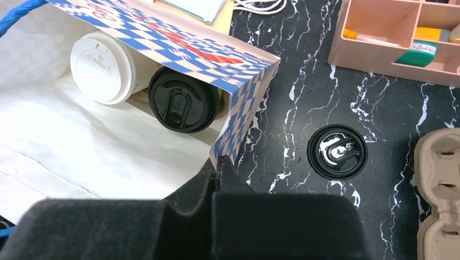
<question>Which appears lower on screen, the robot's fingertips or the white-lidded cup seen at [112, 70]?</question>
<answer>the robot's fingertips</answer>
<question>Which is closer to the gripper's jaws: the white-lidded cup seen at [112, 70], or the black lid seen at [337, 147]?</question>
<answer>the white-lidded cup</answer>
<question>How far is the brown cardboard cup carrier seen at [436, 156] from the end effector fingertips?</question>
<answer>356 millimetres</answer>
